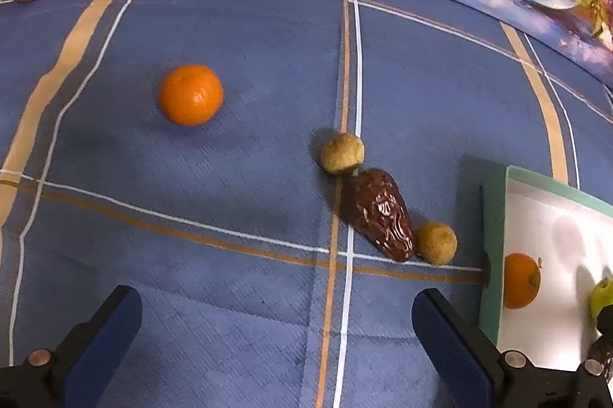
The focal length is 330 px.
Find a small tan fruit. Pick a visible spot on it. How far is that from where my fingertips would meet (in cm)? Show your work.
Where the fingertips would meet: at (273, 277), depth ≈ 13.1 cm
Small tan fruit: at (341, 153), depth ≈ 18.1 cm
Forward = object depth - fingertip depth = 18.1 - 13.1 = 5.0 cm
Right of the fingertips ≈ 3.8 cm
Down from the fingertips ≈ -5.7 cm
Distance = sqrt(forward^2 + right^2 + down^2) = sqrt(5.0^2 + 3.8^2 + (-5.7)^2) = 8.5 cm
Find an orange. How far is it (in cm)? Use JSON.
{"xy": [191, 94], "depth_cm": 17.7}
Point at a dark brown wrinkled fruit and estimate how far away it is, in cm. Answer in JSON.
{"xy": [379, 214], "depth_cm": 16.2}
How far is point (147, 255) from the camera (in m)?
0.168
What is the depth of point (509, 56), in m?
0.253
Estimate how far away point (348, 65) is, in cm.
22.2
